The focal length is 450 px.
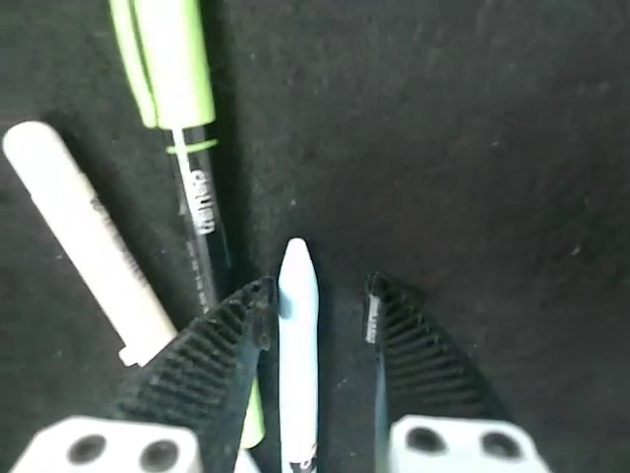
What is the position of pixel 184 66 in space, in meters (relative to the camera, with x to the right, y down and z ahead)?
(-0.027, -0.035, 0.096)

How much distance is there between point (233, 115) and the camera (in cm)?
10.8

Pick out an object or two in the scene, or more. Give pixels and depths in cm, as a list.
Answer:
- green pen (171, 70): 9.5 cm
- white pen (84, 237): 11.5 cm
- light-blue pen (296, 346): 12.9 cm

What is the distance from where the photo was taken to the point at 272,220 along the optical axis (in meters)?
0.119

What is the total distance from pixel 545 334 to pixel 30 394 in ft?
0.554

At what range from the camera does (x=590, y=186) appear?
0.357 feet

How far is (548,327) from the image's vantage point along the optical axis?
12.7 centimetres

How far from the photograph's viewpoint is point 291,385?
135mm

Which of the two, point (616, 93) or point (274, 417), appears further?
point (274, 417)

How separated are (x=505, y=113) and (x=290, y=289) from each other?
0.069 meters

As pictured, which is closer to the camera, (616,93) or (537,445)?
(616,93)

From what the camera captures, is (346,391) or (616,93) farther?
(346,391)

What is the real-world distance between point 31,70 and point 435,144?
9.7 centimetres

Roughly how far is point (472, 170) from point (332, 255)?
0.042 metres

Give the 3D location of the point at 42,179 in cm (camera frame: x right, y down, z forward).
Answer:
(-6.5, -1.2, 10.9)

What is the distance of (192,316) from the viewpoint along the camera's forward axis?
0.442 ft

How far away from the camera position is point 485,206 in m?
0.113

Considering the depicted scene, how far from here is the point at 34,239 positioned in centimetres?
12.7
